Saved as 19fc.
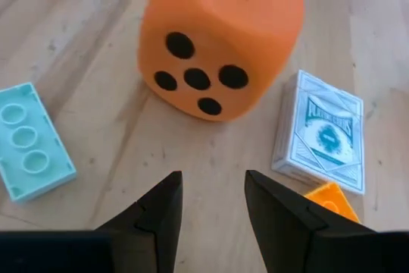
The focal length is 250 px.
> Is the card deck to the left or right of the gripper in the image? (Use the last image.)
right
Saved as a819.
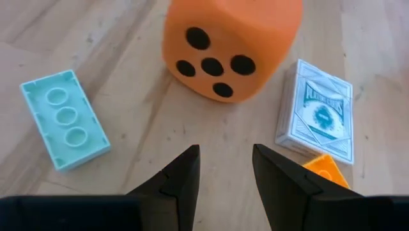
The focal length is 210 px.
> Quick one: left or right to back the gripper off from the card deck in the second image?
left
